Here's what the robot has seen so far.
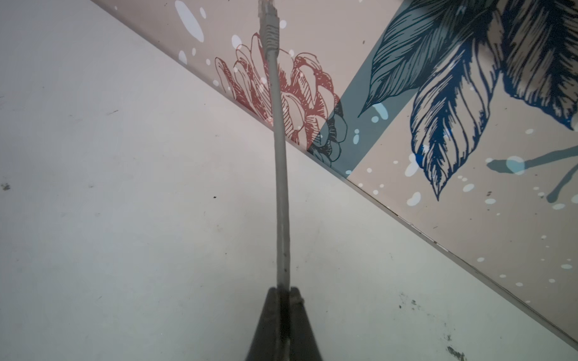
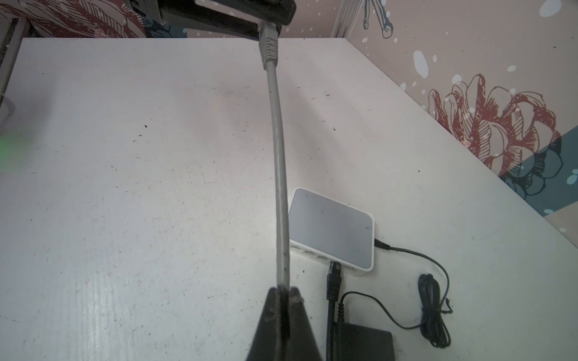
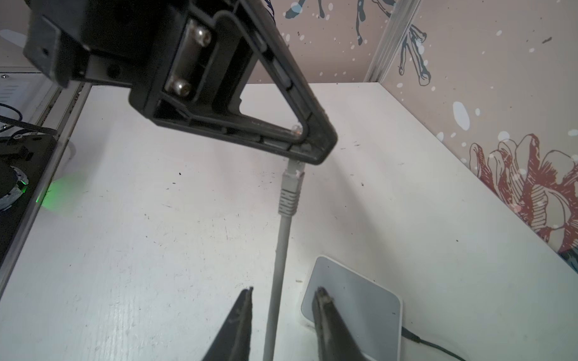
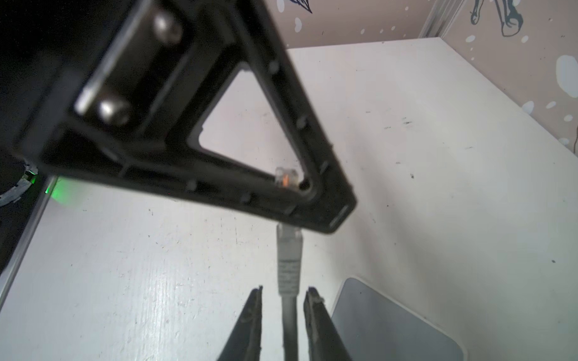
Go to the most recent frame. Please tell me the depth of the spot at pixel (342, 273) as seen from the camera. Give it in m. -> About 0.218 meters.
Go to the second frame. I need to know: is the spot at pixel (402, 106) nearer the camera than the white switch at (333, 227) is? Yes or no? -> No.
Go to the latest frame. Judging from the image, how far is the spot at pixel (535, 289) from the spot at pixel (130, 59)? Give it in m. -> approx 0.355 meters
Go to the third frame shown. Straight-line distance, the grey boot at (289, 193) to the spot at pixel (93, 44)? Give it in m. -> Around 0.092 meters, point to point.
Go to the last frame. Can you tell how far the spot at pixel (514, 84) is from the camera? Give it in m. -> Looks like 0.410 meters.
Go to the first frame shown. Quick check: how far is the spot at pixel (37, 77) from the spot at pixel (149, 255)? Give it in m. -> approx 0.233 meters
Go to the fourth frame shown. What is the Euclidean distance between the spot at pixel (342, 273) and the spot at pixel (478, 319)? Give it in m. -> Looks like 0.127 meters.
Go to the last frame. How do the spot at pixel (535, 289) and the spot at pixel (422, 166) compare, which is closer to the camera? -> The spot at pixel (535, 289) sits closer.
